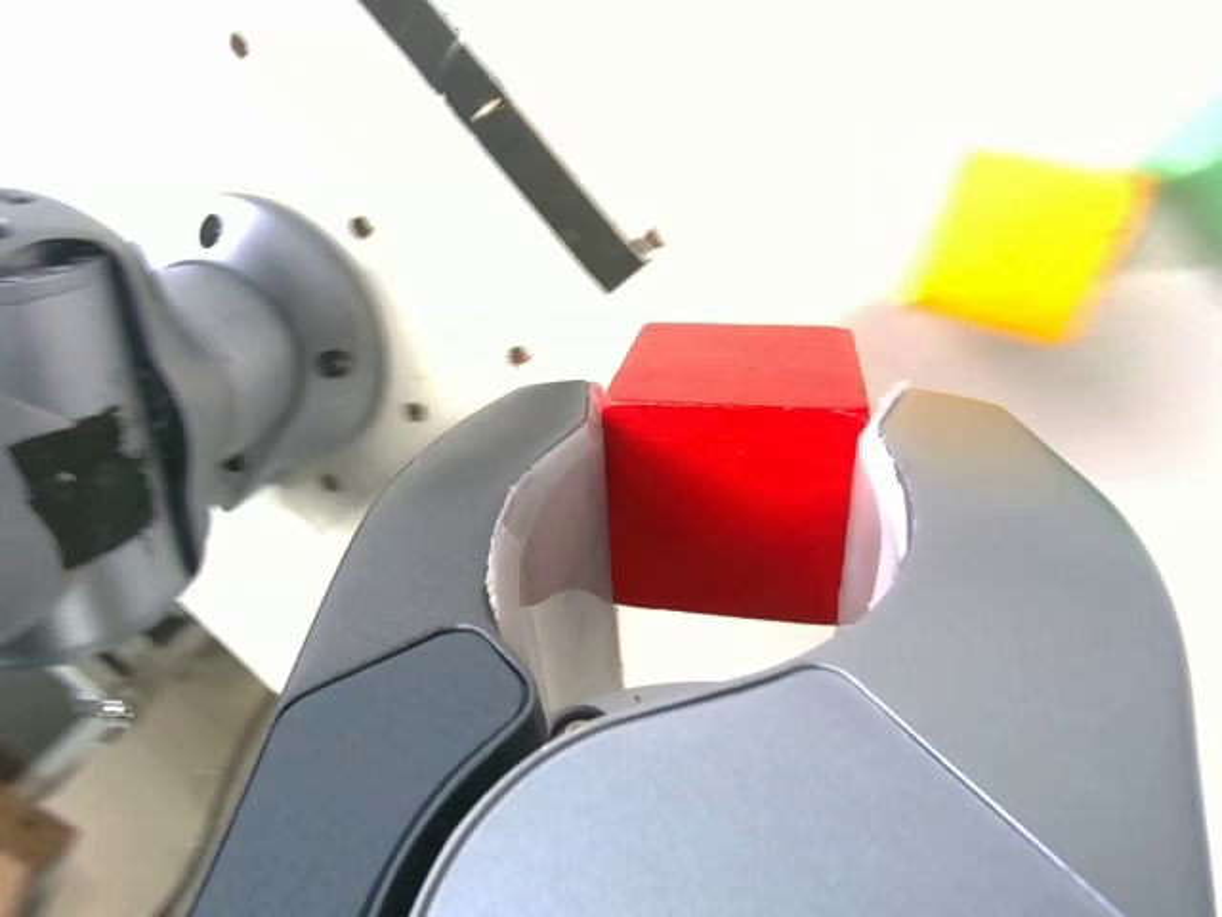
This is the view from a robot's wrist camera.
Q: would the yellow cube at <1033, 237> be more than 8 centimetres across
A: no
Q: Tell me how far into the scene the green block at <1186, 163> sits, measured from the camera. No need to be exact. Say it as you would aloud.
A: nineteen centimetres
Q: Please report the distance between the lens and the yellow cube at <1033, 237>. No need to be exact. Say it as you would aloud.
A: eighteen centimetres
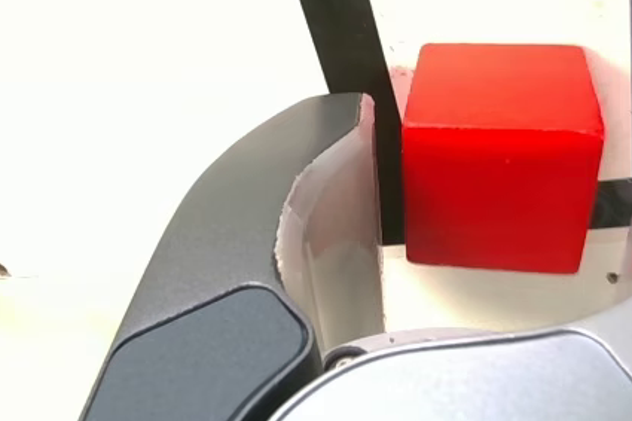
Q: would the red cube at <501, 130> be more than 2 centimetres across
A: yes
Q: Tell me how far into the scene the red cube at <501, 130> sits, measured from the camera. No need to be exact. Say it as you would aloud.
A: twelve centimetres
